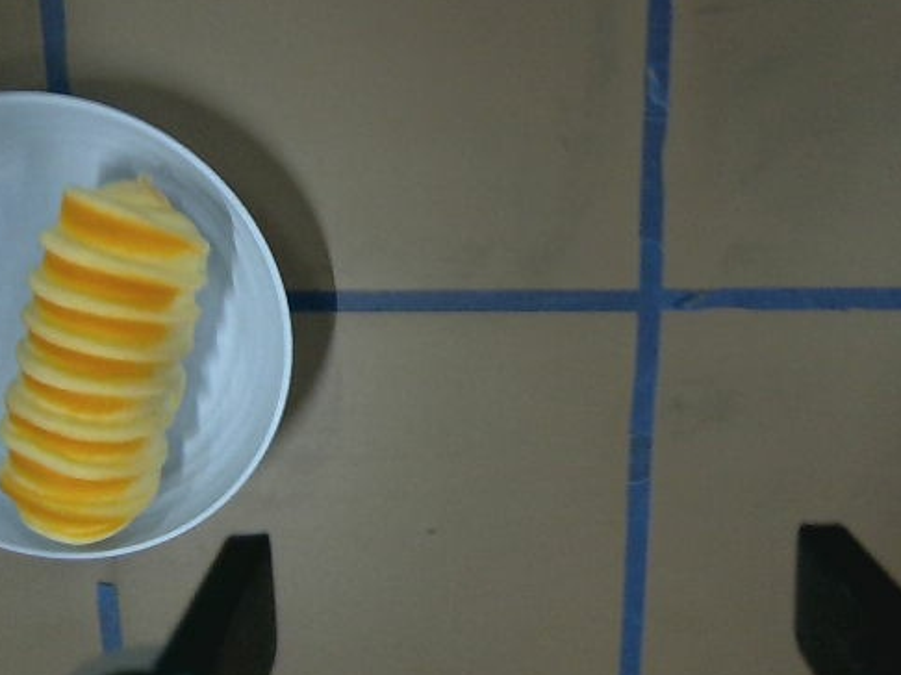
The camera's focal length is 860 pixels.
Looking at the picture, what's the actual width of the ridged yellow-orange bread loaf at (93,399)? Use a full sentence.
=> The true width of the ridged yellow-orange bread loaf at (93,399) is 6.4 centimeters.
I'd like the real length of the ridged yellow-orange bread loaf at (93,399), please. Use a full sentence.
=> Tip to tip, the ridged yellow-orange bread loaf at (93,399) measures about 15.3 centimeters.
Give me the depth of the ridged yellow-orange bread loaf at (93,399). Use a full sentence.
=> The distance between the lens and the ridged yellow-orange bread loaf at (93,399) is 33.5 centimeters.
